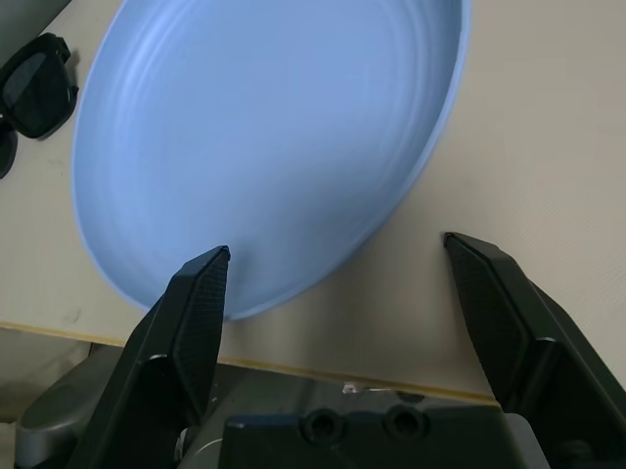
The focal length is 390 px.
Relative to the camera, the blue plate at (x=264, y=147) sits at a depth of 0.179 m.
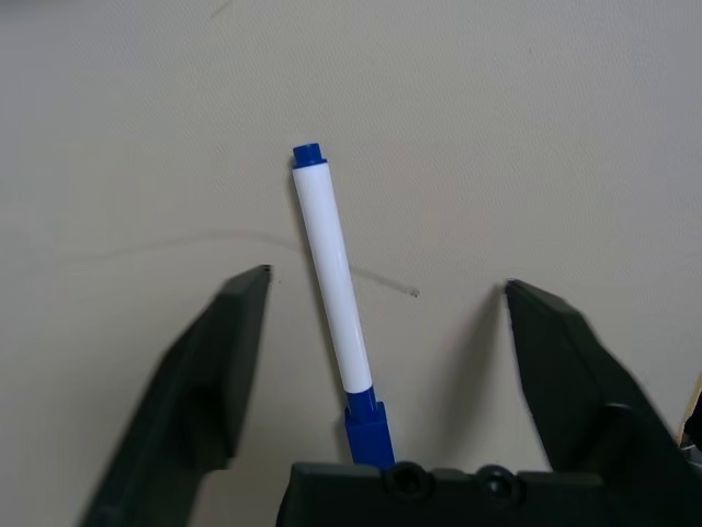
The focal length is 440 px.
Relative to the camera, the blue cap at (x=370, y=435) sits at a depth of 0.152 m.
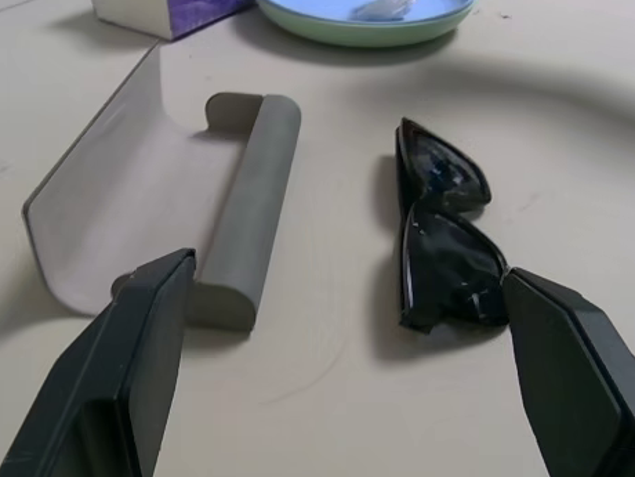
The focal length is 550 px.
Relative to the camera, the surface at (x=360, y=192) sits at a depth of 0.296 m.
